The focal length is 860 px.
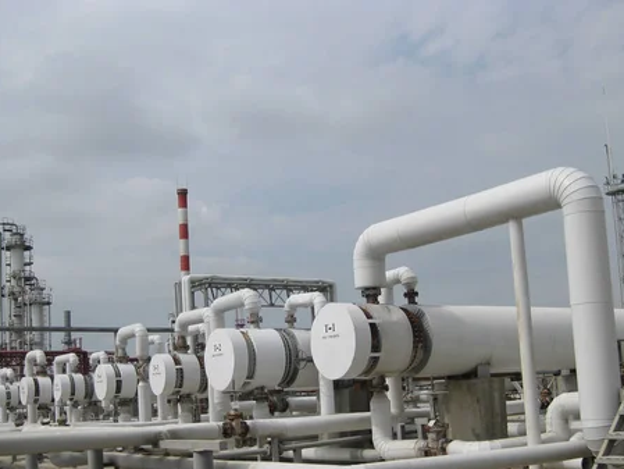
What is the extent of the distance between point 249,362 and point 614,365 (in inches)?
328

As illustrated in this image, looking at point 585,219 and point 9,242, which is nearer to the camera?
point 585,219

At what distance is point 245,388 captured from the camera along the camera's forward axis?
16.3 meters

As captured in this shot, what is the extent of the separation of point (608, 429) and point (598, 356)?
0.76m

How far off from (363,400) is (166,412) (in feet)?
23.3

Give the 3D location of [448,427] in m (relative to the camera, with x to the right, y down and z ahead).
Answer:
(1.81, 2.57, 11.44)

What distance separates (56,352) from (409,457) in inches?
1135

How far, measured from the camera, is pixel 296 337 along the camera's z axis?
55.7 feet

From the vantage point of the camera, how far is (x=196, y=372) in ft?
66.7

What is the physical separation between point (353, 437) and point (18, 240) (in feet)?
121

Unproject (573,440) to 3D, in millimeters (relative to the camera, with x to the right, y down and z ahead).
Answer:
(2858, 2251, 9410)

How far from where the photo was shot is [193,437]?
36.6 ft

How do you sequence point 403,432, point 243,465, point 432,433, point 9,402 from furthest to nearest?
1. point 9,402
2. point 403,432
3. point 432,433
4. point 243,465

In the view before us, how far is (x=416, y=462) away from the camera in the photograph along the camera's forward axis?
8286mm

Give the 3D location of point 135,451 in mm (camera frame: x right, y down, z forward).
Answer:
(-2382, 2926, 11534)

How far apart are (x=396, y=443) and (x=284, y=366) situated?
5.30 metres

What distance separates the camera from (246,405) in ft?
64.4

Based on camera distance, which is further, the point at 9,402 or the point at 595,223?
the point at 9,402

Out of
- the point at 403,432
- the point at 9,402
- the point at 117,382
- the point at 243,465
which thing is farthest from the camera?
the point at 9,402

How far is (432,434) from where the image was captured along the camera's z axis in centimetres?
1072

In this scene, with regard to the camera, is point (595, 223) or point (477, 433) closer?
point (595, 223)

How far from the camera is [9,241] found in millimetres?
47081

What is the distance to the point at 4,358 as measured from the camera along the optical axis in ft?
122
